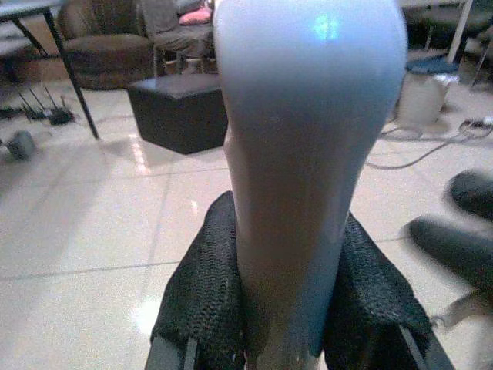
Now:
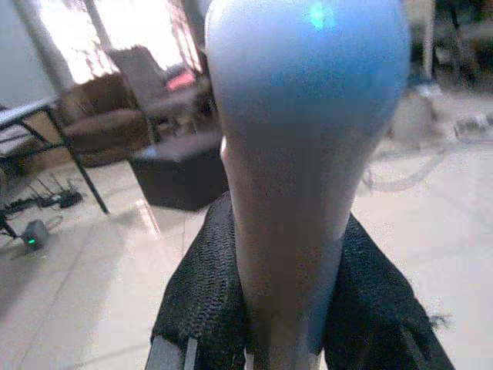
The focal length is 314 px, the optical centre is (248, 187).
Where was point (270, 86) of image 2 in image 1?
moved
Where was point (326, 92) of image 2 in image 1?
on the gripper
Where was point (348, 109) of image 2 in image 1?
on the gripper
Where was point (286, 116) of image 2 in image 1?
moved
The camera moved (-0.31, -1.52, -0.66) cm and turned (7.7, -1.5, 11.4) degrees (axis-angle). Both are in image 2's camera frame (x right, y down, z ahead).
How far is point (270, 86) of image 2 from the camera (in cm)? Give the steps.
In image 1: it moved, so can't triangulate
Depth by eye: about 5.2 cm
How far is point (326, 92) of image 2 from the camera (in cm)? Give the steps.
In image 1: it moves with the camera, so can't triangulate
Depth by eye: about 5.1 cm
